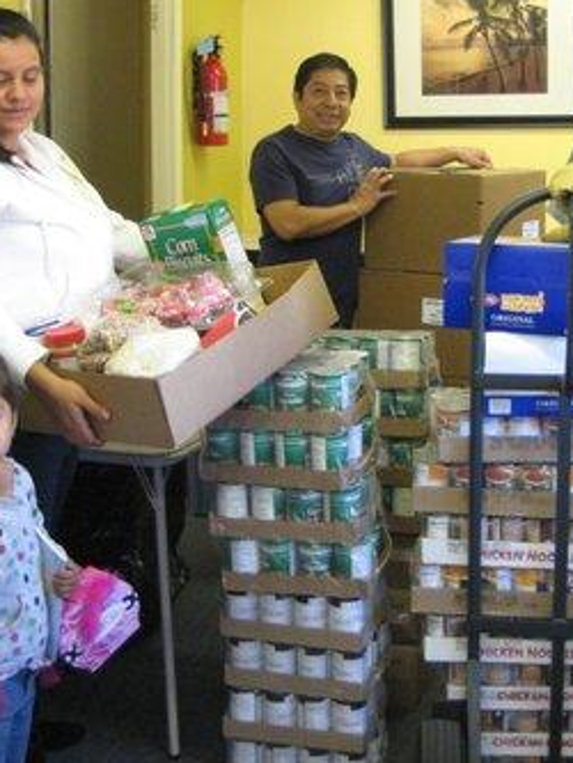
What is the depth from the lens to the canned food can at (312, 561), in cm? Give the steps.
Opposite edges: (295, 559), (332, 559)
True size across the line of sight ≈ 7.5 cm
Apparent size = 332 − 295 = 37 px
Focal length ≈ 1150 px
Depth = focal length × true size ÷ apparent size = 1150 × 7.5 ÷ 37 = 233.1 cm
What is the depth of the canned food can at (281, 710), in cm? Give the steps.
Opposite edges: (262, 710), (297, 710)
True size across the line of sight ≈ 7.4 cm
Apparent size = 297 − 262 = 35 px
Depth = focal length × true size ÷ apparent size = 1150 × 7.4 ÷ 35 = 243.1 cm
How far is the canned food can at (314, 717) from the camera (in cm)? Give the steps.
Opposite edges: (298, 714), (331, 714)
True size across the line of sight ≈ 6.9 cm
Apparent size = 331 − 298 = 33 px
Depth = focal length × true size ÷ apparent size = 1150 × 6.9 ÷ 33 = 240.5 cm
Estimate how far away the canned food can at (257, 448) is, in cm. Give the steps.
Opposite edges: (238, 443), (276, 443)
True size across the line of sight ≈ 7.7 cm
Apparent size = 276 − 238 = 38 px
Depth = focal length × true size ÷ apparent size = 1150 × 7.7 ÷ 38 = 233.0 cm
